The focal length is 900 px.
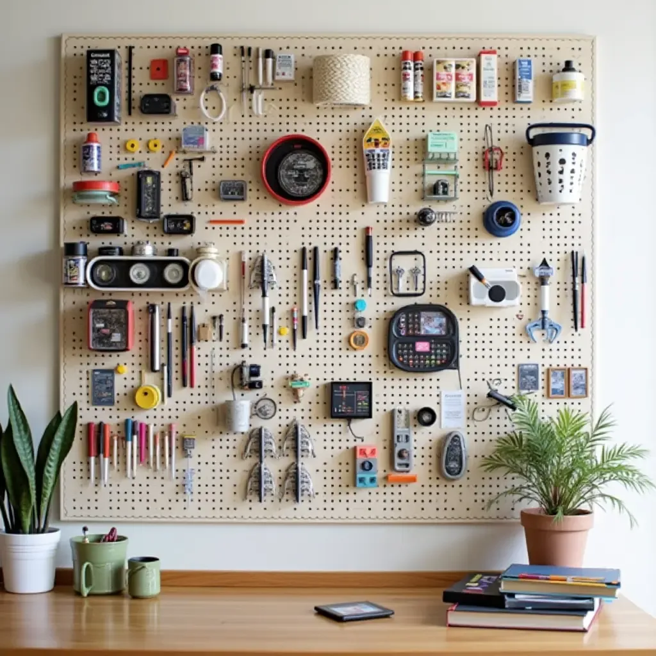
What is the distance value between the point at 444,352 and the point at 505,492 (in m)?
0.42

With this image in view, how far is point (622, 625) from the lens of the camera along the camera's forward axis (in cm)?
212

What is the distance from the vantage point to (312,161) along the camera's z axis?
8.23 feet

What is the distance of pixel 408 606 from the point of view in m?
2.30

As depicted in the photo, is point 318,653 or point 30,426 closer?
point 318,653

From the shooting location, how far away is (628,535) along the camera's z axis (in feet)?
8.36

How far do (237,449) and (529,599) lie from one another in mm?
880

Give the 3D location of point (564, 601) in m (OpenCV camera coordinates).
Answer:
(0.55, 0.64, 2.11)

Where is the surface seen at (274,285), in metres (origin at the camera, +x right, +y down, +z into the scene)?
(-0.15, -0.12, 2.53)

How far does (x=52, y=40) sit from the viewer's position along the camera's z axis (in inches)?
101

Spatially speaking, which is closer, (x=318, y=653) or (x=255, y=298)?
(x=318, y=653)

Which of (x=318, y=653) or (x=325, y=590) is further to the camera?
(x=325, y=590)

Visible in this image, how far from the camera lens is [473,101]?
2.52m

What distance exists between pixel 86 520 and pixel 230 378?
56 cm

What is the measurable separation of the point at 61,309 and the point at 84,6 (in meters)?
0.86

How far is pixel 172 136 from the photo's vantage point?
254 centimetres

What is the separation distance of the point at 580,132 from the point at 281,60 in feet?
2.82

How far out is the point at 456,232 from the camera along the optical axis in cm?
254

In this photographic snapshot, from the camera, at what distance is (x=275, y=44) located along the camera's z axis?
2.53 m

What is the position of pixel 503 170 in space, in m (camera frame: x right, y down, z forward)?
(0.49, -0.44, 2.54)

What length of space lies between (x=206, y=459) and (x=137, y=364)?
0.33m
